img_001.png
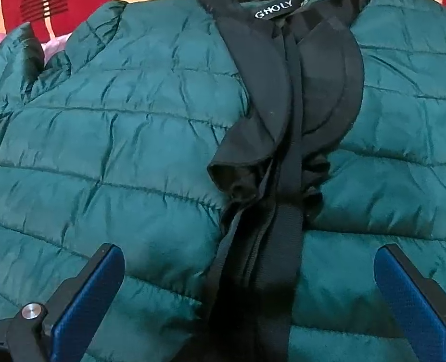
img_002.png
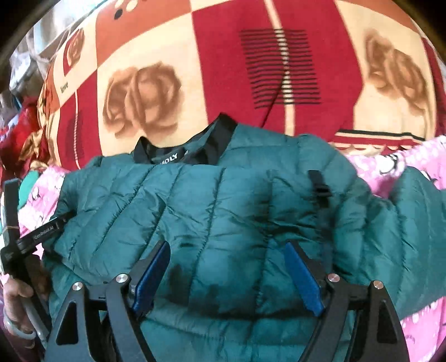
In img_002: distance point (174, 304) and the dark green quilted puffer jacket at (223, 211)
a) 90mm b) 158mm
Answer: a
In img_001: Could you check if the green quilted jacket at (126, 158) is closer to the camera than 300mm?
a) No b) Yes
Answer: b
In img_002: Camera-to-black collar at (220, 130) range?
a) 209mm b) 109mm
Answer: a
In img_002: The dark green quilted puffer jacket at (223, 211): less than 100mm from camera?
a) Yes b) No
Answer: b
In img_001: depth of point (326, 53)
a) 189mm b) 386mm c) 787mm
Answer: a
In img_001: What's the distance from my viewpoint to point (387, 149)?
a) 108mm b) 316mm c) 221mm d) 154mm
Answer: d
